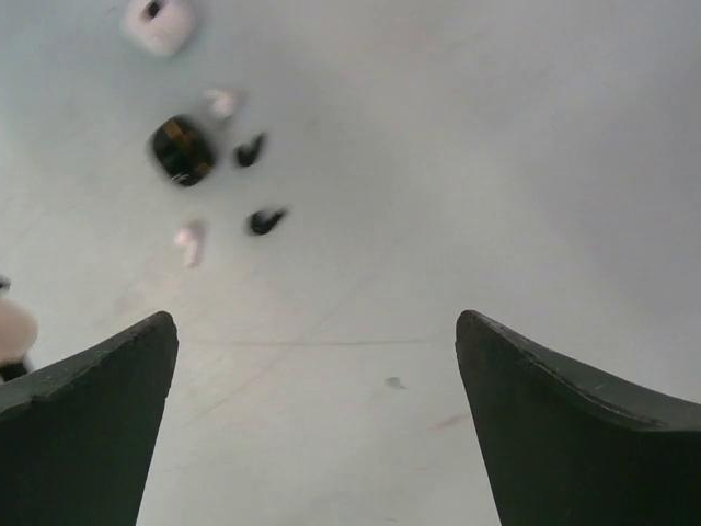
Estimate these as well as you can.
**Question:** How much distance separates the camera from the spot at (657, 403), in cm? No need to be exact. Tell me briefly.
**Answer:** Around 8 centimeters.

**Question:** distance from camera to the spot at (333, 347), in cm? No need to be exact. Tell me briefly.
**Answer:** Somewhere near 35 centimeters.

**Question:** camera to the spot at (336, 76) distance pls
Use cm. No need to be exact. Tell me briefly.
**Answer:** The depth is 36 centimeters.

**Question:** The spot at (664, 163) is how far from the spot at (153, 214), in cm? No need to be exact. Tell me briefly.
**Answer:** Close to 37 centimeters.

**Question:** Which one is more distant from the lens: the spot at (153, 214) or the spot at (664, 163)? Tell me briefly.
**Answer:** I think the spot at (153, 214).

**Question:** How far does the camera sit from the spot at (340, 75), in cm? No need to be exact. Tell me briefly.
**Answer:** Maybe 36 centimeters.

